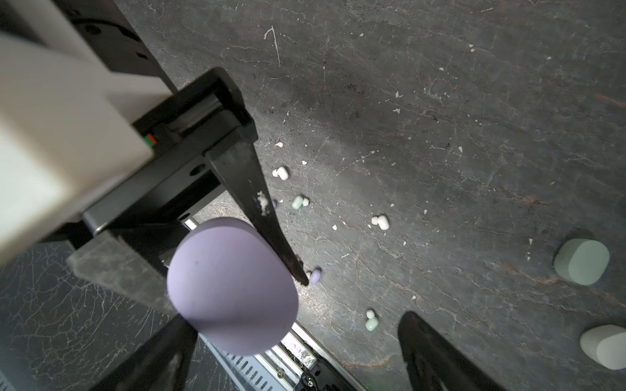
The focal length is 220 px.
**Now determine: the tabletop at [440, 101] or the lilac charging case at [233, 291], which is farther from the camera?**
tabletop

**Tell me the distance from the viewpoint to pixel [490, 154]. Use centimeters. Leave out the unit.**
33.5

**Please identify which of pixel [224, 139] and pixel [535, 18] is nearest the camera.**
pixel [224, 139]

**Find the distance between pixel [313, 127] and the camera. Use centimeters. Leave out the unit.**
36.9

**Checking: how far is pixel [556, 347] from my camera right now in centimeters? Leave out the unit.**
31.8

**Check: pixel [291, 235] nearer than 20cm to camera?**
no

